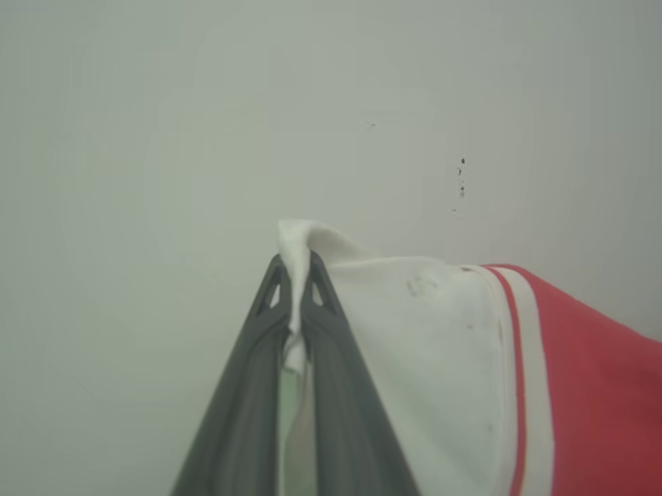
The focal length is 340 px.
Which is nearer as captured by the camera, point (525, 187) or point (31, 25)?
point (31, 25)

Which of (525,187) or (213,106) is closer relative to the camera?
(213,106)

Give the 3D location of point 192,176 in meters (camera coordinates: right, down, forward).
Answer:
(-0.160, -0.083, 0.376)

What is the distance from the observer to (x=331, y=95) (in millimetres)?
392

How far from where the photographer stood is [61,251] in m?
0.351

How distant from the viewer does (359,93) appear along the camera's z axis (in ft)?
1.305

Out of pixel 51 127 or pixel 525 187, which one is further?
pixel 525 187

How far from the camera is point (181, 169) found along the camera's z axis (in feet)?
1.221

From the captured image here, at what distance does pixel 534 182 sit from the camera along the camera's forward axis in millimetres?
442

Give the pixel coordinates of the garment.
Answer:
(616,393)

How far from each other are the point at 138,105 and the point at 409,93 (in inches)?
12.38

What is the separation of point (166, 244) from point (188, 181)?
0.080 metres

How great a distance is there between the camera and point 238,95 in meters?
0.373

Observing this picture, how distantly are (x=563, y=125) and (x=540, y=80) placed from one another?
64mm

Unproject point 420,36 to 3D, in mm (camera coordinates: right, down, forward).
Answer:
(109, -256, 402)

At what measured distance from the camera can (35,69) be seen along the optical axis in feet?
1.065

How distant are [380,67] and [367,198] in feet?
0.515

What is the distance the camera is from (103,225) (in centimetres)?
36.0
